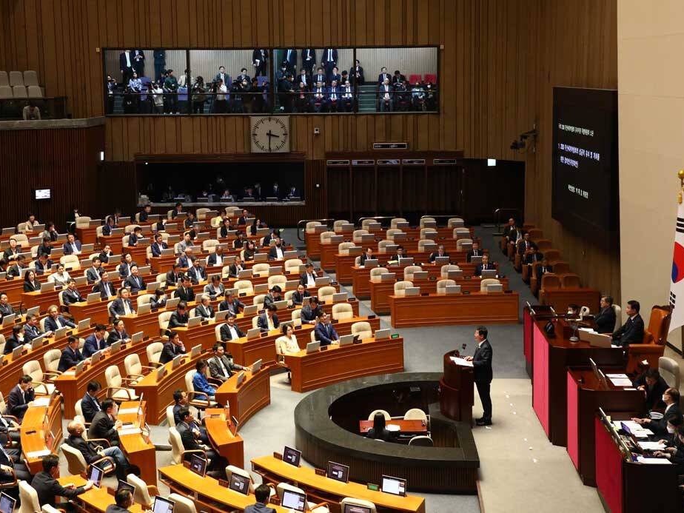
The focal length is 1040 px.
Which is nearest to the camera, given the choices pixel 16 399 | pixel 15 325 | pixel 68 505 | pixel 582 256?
pixel 68 505

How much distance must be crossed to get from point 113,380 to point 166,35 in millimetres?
16113

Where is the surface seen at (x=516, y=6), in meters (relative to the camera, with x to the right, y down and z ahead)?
(4.67, -6.70, 27.80)

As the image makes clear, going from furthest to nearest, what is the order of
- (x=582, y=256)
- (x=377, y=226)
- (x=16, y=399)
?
(x=377, y=226) → (x=582, y=256) → (x=16, y=399)

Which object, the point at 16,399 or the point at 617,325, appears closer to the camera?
the point at 16,399

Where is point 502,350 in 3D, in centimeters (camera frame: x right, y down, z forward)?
(269, 158, 1745)

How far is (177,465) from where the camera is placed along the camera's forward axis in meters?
11.0

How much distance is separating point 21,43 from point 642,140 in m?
18.6

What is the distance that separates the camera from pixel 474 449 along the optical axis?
12.0 metres

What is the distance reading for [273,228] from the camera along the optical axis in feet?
95.1

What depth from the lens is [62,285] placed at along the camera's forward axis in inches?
752

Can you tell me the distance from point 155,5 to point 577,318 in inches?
691

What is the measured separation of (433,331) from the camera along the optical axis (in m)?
18.8

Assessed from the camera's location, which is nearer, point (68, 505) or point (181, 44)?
point (68, 505)

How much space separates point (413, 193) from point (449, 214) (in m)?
1.17

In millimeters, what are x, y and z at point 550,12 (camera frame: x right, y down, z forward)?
(4834, -5649, 24068)

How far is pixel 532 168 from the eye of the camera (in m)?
25.8

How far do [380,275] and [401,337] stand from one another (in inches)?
145

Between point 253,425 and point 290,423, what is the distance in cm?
51

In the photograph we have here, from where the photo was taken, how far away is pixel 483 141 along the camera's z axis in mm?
28429

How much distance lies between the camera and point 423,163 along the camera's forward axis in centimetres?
2870

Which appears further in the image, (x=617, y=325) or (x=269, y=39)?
(x=269, y=39)

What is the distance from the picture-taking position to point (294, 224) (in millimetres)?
29081
